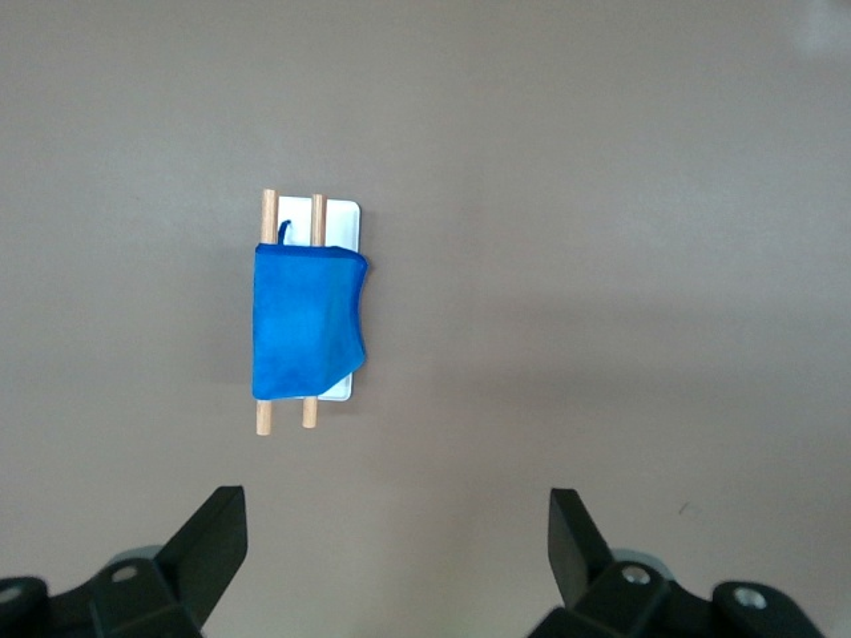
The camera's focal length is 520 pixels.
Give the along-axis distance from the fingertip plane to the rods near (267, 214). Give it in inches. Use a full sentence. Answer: The axial distance from the jaws to the rods near (267, 214) is 13.0in.
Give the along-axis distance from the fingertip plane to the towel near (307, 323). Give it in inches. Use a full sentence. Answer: The axial distance from the jaws to the towel near (307, 323) is 14.1in.
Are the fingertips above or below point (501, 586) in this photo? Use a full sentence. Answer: In the photo, the fingertips are above point (501, 586).
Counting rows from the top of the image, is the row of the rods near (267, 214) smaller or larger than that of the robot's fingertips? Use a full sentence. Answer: The row number is smaller for the rods near (267, 214).
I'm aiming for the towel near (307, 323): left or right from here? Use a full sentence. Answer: Horizontally, the towel near (307, 323) is offset from the gripper to the left.
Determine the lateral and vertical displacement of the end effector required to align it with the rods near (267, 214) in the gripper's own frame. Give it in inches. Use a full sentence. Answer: The alignment correction needed for the rods near (267, 214) in the gripper's own frame is 5.6in left and 5.4in up.
